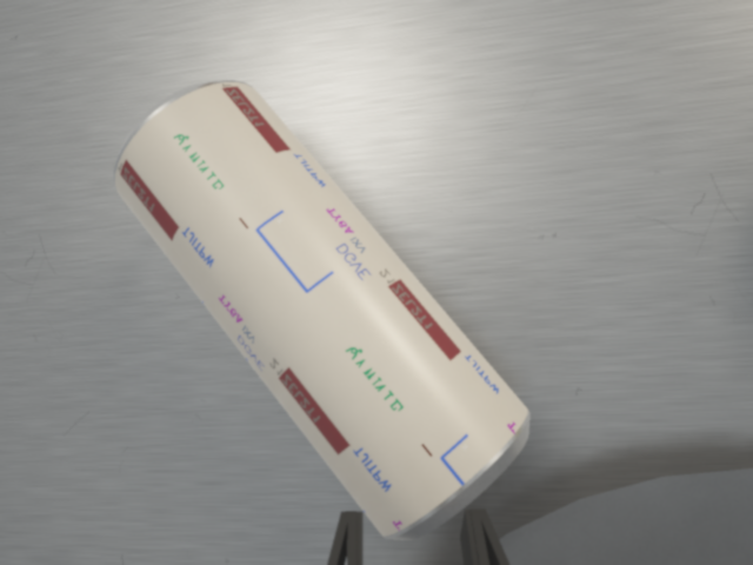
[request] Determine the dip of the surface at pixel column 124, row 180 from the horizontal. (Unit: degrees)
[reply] 42°.
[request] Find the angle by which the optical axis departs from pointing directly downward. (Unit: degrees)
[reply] 11°.
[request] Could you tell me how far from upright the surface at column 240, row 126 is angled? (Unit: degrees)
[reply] 48°.
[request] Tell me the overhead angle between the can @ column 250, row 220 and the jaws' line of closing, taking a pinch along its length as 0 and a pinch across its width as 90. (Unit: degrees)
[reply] 50°.
